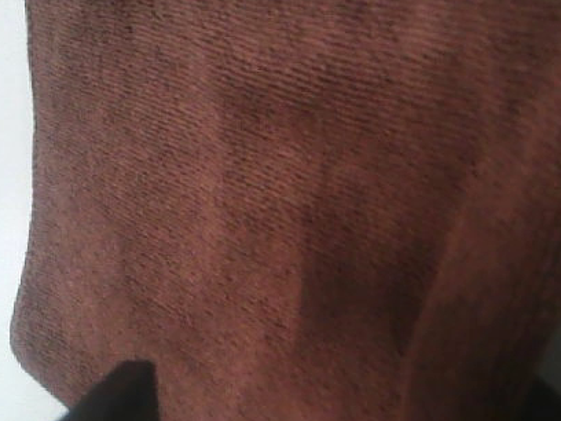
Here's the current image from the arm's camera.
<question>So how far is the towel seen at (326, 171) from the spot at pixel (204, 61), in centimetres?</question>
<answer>About 4 cm, straight-line.</answer>
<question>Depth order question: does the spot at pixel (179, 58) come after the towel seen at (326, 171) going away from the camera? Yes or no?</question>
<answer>yes</answer>
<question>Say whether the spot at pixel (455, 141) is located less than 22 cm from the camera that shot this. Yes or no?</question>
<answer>yes</answer>
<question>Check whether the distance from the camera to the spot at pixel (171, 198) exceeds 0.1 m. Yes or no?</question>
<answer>yes</answer>
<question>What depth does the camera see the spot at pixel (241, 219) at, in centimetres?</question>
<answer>Roughly 14 cm.</answer>
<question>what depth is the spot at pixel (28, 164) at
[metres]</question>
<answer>I'd estimate 0.21 m.</answer>
